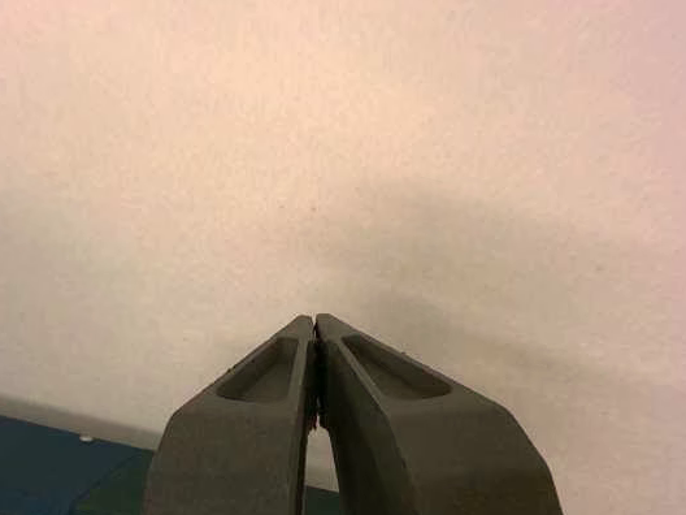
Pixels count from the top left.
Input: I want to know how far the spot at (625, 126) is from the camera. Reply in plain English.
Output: Close to 19.9 centimeters.
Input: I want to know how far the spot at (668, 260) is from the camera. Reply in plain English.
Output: Close to 19.4 centimeters.
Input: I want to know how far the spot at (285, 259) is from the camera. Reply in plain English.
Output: Close to 19.4 centimeters.
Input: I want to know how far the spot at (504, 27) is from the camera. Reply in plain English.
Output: Close to 20.2 centimeters.
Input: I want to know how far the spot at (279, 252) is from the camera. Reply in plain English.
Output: Close to 19.4 centimeters.
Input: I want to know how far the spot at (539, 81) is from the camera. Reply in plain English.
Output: Close to 20.0 centimeters.
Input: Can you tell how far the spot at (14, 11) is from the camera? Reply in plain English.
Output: About 20.1 centimeters.
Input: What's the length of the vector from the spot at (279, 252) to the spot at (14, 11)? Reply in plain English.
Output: Estimated: 14.3 centimeters.
